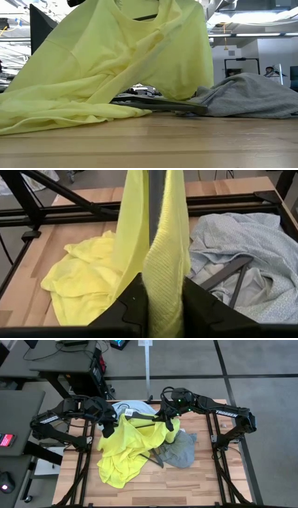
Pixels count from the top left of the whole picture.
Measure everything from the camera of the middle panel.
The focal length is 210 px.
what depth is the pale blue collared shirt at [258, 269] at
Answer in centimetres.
45.2 cm
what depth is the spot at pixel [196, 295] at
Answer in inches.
3.1 in
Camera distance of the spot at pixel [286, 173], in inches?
36.5 in
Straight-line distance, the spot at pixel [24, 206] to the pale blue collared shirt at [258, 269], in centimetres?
65.8 cm
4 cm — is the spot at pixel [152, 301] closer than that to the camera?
No
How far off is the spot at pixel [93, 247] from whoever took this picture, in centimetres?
55.0 cm
